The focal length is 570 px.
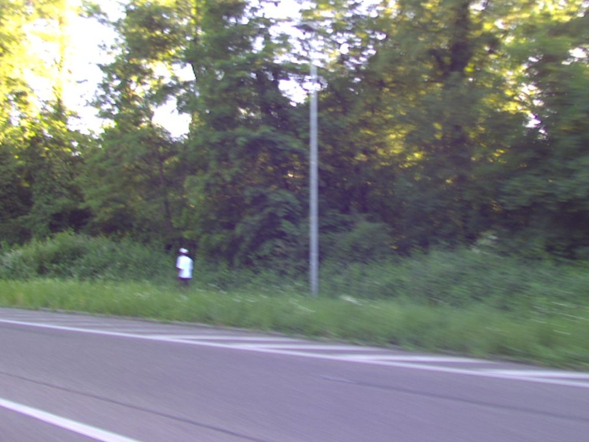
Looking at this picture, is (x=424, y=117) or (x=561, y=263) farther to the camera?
(x=424, y=117)

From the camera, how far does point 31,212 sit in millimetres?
35417

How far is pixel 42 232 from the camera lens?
114 ft

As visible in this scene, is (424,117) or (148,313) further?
(424,117)

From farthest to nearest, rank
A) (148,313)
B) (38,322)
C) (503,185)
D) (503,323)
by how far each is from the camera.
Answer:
(503,185) > (148,313) > (38,322) > (503,323)

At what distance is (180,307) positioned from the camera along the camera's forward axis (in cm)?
1406

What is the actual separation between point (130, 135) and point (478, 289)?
59.4 ft

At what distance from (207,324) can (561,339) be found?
722 cm

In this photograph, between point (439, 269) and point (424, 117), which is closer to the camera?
point (439, 269)

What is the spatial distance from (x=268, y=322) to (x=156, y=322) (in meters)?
2.82

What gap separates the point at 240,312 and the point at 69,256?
54.2 ft

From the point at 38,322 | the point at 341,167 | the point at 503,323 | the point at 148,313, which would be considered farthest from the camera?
the point at 341,167

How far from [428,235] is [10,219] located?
2639 centimetres

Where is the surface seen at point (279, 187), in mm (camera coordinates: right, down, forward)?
(-590, -1240, 22087)

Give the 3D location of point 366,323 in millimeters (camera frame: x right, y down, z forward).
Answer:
(1367, 1887, 10718)

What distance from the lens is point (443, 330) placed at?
972cm

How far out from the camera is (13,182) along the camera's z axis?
4170cm

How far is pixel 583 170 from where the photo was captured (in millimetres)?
14487

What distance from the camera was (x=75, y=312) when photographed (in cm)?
1565

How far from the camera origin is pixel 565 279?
1377 centimetres

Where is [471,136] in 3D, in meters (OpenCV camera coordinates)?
(7.78, -3.59, 25.05)

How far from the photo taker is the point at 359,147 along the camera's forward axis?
76.6 ft

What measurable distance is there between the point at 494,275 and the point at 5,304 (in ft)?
49.8
